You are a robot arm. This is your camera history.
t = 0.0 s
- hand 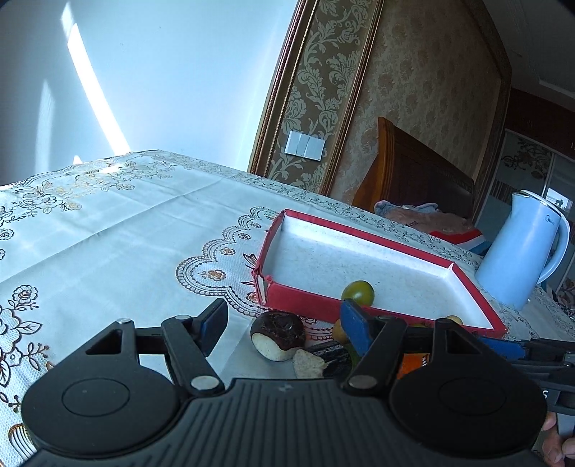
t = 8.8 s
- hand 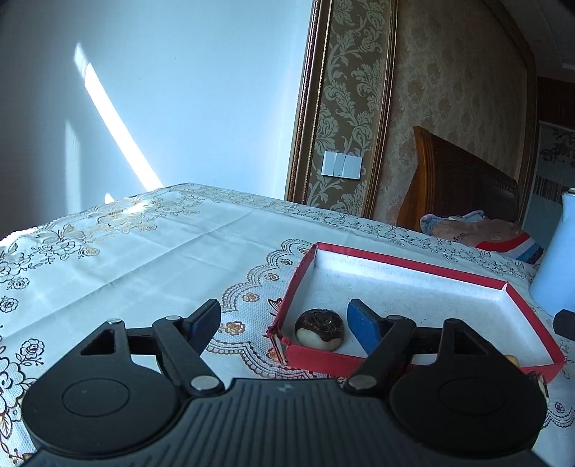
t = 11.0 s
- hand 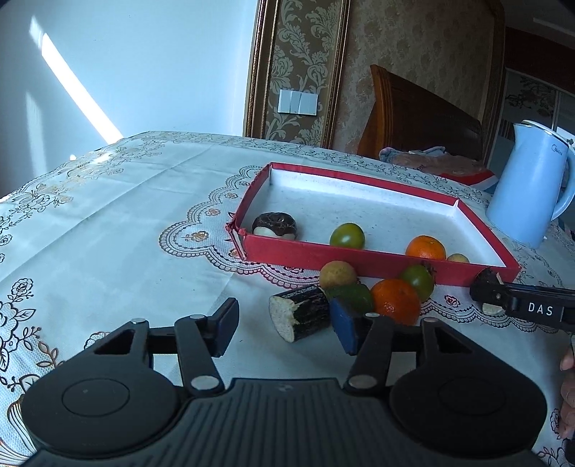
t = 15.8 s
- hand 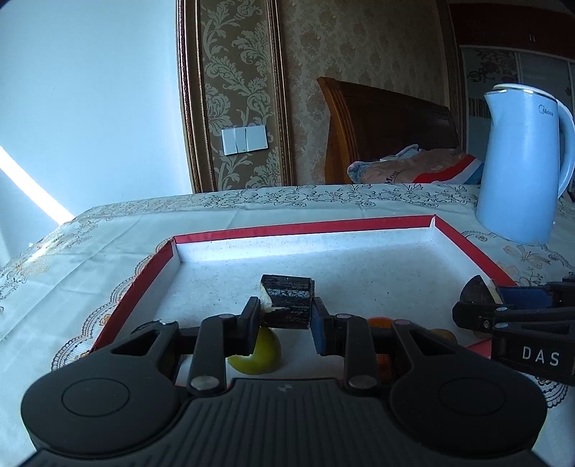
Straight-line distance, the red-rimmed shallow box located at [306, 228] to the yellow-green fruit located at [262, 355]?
17.7 cm.

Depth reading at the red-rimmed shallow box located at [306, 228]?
29.7 cm.

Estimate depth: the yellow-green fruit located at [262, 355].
14.2 cm.

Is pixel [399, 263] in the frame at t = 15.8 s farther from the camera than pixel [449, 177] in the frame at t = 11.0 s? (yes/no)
No.

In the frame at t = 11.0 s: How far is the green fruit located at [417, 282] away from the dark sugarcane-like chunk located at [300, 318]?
11.5 cm.

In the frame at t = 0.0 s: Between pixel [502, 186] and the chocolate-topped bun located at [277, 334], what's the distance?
383.9 cm.

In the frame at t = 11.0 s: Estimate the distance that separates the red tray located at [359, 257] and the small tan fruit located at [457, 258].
11.5 cm.

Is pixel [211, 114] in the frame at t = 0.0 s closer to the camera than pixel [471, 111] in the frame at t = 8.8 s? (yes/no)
Yes.

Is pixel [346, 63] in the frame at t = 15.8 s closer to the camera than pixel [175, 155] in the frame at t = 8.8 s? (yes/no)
No.

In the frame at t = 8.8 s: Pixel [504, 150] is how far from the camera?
159.6 cm.

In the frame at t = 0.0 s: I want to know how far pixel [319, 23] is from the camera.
76.2 cm.

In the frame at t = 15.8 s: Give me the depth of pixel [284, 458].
3.7 cm.

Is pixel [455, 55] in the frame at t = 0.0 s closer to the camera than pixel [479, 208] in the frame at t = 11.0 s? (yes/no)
No.

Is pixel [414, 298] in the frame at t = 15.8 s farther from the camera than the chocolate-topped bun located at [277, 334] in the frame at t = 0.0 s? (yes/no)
Yes.

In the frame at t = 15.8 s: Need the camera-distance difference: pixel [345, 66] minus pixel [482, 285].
99.5 cm.

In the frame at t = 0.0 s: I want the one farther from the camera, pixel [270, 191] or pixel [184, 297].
Pixel [270, 191].

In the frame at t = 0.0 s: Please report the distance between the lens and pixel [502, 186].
262.1 cm.

